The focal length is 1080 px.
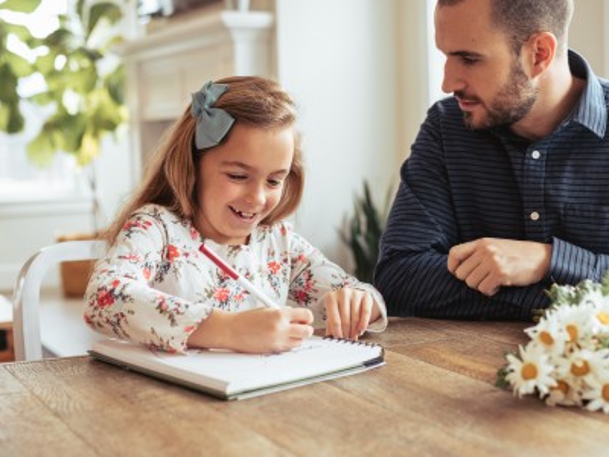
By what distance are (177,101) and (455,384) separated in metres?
3.43

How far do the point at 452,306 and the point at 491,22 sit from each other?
50 cm

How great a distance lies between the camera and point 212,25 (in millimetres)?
3800

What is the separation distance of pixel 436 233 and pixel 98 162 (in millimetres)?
5828

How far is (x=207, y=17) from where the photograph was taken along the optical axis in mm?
3819

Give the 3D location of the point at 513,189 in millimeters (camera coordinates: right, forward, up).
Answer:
(361, 1849, 67)

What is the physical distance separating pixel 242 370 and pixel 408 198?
738 mm

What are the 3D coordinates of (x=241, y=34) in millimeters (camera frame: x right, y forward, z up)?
(-214, 3692, 661)

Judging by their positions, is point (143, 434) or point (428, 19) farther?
point (428, 19)

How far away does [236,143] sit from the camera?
1668mm

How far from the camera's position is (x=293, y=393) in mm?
1209

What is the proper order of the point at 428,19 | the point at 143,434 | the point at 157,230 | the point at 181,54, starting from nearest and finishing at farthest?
the point at 143,434 < the point at 157,230 < the point at 428,19 < the point at 181,54

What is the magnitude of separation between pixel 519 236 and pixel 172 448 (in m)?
0.99

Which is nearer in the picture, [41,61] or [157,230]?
[157,230]

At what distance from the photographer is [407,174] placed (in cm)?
197

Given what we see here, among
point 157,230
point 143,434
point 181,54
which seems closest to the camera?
point 143,434

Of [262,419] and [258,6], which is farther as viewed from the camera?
[258,6]

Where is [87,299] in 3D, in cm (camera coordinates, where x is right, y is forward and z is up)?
(-30, 152, -10)

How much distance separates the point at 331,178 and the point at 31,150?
2.23 meters

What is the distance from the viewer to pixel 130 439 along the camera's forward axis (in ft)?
3.44

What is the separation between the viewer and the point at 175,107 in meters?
4.53

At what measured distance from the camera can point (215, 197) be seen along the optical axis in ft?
5.52

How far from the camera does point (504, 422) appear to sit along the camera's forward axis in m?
1.06
